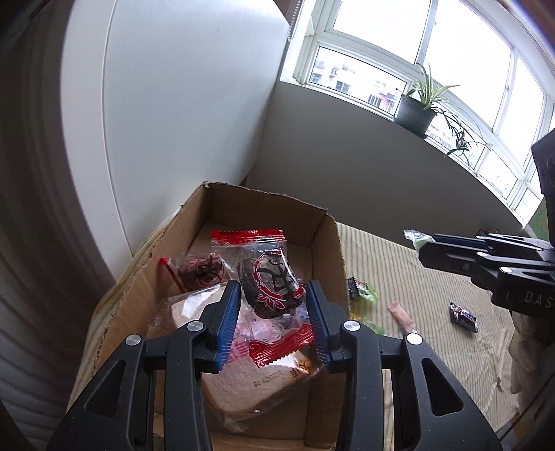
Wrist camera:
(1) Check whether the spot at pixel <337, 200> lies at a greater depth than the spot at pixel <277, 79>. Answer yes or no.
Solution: Yes.
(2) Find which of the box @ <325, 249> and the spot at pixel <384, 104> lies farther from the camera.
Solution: Probably the spot at pixel <384, 104>.
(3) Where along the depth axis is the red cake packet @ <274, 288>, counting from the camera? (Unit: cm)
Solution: Around 11.8cm.
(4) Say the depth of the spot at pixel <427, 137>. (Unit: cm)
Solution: Its depth is about 57.0cm.
